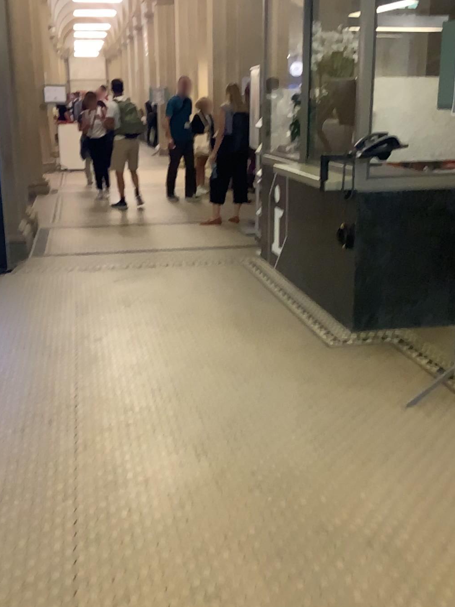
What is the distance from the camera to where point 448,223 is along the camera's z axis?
4.66 m

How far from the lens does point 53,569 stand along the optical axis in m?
2.33

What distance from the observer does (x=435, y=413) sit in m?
3.48

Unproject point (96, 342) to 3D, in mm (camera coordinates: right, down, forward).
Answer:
(-802, 239, 4428)

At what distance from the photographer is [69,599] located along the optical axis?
219 cm

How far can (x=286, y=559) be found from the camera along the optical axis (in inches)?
94.2

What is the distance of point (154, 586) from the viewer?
7.39 ft

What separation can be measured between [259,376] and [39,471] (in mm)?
1397

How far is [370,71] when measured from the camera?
4379 millimetres

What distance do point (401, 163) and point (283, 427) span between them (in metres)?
2.05

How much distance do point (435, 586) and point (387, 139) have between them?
2919 mm

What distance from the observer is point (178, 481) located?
287 centimetres

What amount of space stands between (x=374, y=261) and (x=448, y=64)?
1.58 m

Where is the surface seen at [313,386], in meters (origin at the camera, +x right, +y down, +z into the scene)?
(0.45, 0.43, 3.81)

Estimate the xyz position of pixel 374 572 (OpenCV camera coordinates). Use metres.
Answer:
(0.47, 0.85, 2.33)

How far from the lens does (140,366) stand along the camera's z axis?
4.07 meters
